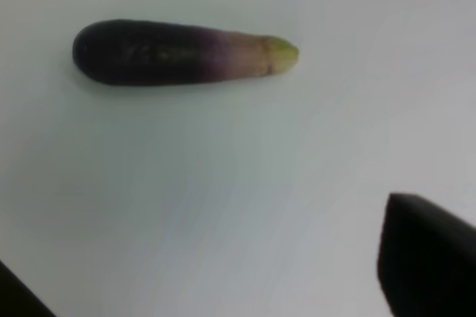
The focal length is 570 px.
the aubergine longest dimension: 15.7 centimetres
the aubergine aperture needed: 4.0 centimetres
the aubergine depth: 38.4 centimetres
